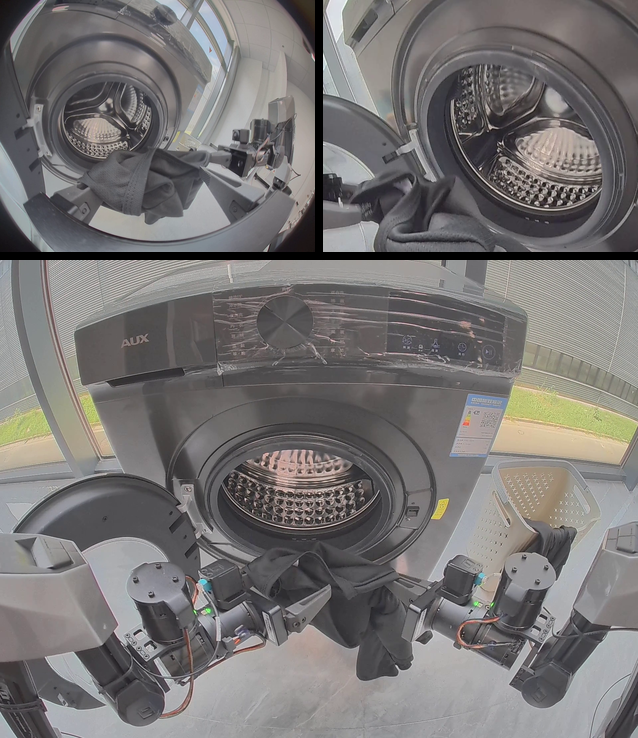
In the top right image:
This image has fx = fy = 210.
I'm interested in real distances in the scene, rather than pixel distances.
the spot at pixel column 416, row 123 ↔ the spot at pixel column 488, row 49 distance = 22.3 centimeters
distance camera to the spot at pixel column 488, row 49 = 21.8 centimeters
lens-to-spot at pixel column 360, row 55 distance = 38.7 centimeters
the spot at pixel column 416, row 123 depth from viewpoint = 38.1 centimeters
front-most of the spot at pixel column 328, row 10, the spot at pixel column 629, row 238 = The spot at pixel column 629, row 238
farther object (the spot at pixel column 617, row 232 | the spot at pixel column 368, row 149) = The spot at pixel column 368, row 149
